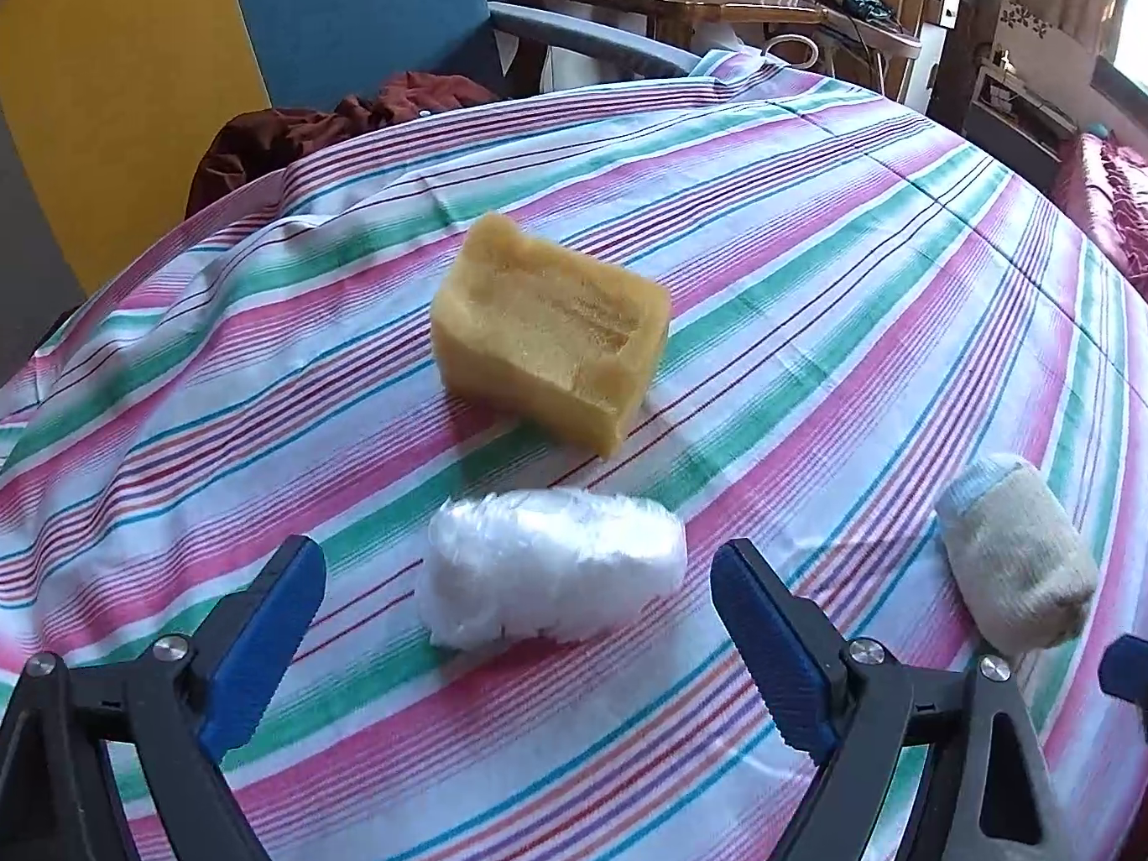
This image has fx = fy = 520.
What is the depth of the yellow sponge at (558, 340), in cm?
16.2
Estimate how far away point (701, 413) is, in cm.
18.6
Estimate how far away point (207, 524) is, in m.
0.163
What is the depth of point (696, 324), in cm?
21.3
